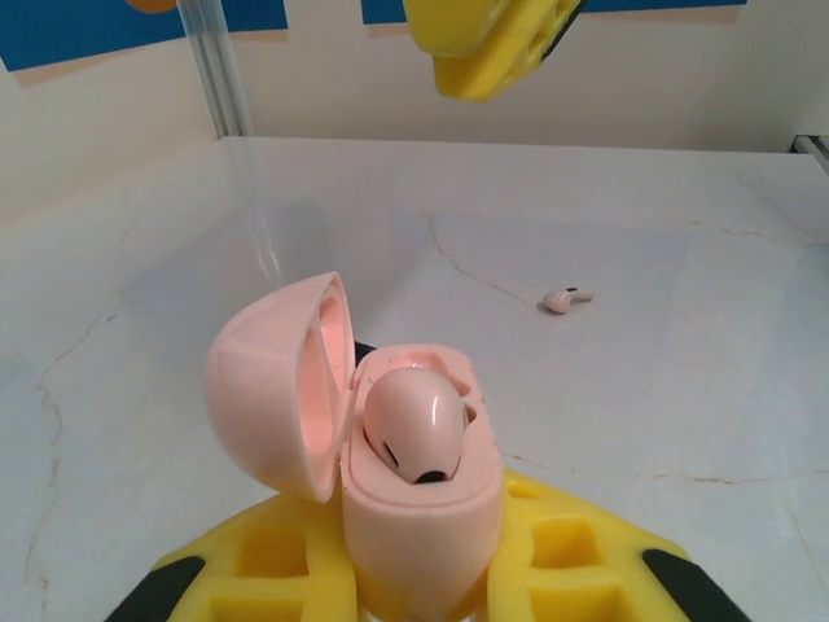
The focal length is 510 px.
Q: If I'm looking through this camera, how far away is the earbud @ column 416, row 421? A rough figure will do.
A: Approximately 6 centimetres
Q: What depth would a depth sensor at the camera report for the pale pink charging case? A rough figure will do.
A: Approximately 6 centimetres
